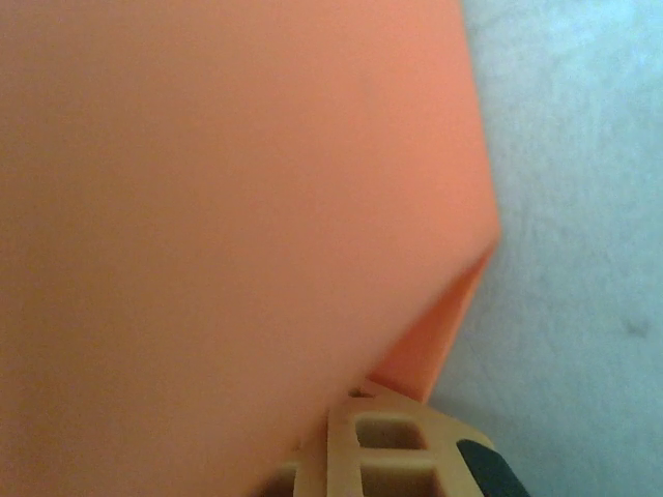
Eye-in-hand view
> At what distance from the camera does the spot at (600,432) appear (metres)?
0.063 metres
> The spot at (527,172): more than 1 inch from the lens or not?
Yes
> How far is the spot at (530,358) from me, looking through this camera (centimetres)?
6.7 centimetres
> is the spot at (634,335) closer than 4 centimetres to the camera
No
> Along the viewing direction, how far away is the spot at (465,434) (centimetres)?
6.6 centimetres
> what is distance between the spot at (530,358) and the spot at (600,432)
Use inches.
0.6 inches
